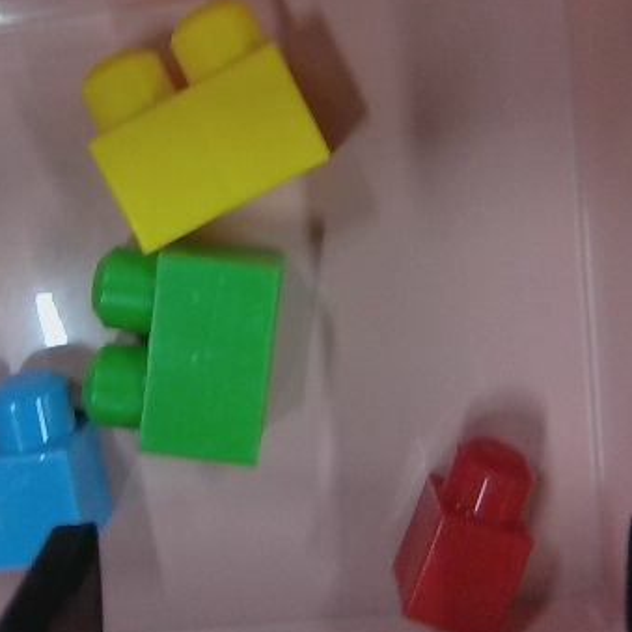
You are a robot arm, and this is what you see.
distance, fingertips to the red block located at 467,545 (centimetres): 12.5
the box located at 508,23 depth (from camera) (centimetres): 27.1
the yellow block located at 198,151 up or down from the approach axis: up
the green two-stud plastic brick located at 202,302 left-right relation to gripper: left
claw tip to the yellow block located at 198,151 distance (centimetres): 12.7
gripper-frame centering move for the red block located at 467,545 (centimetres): right: 4.1, down: 5.2
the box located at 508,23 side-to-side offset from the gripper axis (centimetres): right: 5.4
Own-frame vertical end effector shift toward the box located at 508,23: up
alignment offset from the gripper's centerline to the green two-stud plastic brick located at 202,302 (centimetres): left: 4.0, up: 2.6
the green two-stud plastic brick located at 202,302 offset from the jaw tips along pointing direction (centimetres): 10.0
